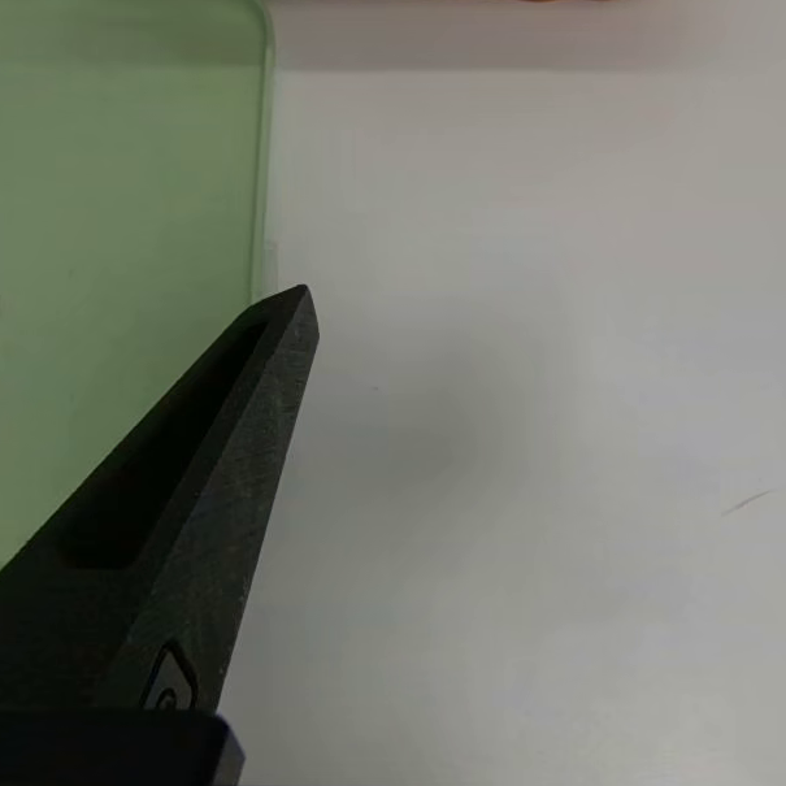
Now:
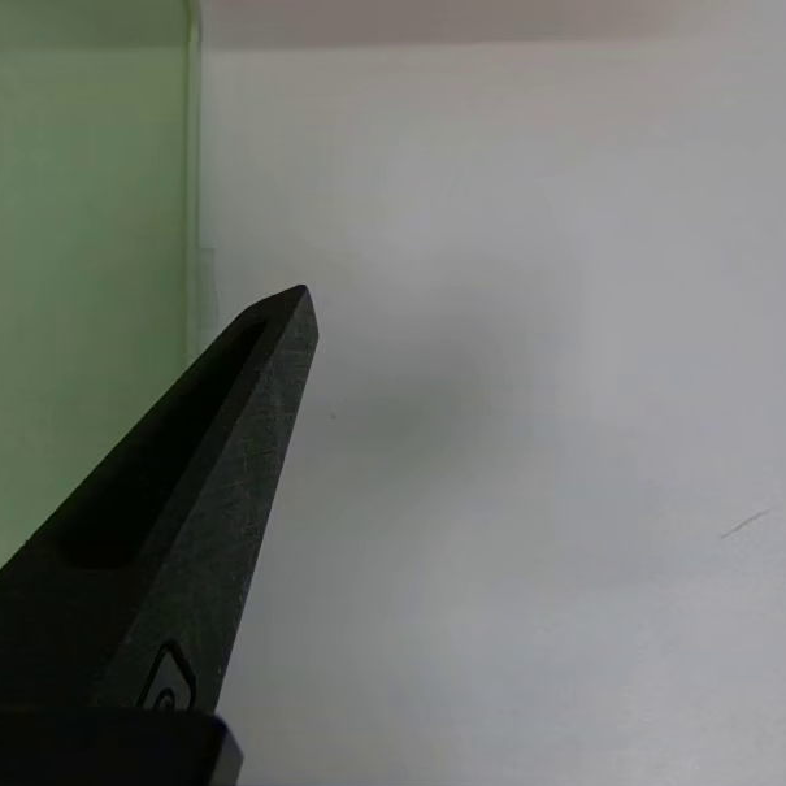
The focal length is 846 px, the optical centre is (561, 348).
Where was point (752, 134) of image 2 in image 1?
[762, 156]
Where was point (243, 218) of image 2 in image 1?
[304, 215]
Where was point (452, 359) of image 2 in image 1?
[485, 344]
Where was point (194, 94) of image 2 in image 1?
[266, 106]
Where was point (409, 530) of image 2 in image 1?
[441, 494]
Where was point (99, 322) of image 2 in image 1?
[174, 300]
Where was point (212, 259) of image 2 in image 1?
[275, 249]
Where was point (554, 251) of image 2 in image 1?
[579, 253]
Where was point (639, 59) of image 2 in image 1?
[661, 88]
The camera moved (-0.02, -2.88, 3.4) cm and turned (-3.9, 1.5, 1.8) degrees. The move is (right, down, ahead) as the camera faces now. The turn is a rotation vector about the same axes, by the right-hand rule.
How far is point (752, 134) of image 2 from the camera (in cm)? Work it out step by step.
In image 1: (762, 156)
Lens distortion: small
Corrected for the turn = (762, 156) rotated by (3.9, -1.5, -1.8) degrees = (735, 90)
Parallax in y = 90 - 134 = -44 px
Pixels from centre = 90 - 348 = -258 px
Depth = (focal length * move down - pixels from centre * move ahead) / parallax = (846 * (-2.88) - (-258) * 3.4) / (-44) = (-2436.48 - (-877.2)) / (-44) = -1559.28 / (-44) = 35.4 cm
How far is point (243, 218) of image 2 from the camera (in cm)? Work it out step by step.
In image 1: (304, 215)
Lens distortion: small
Corrected for the turn = (304, 215) rotated by (3.9, -1.5, -1.8) degrees = (271, 163)
Parallax in y = 163 - 218 = -55 px
Pixels from centre = 163 - 348 = -185 px
Depth = (focal length * move down - pixels from centre * move ahead) / parallax = (846 * (-2.88) - (-185) * 3.4) / (-55) = (-2436.48 - (-629)) / (-55) = -1807.48 / (-55) = 32.9 cm
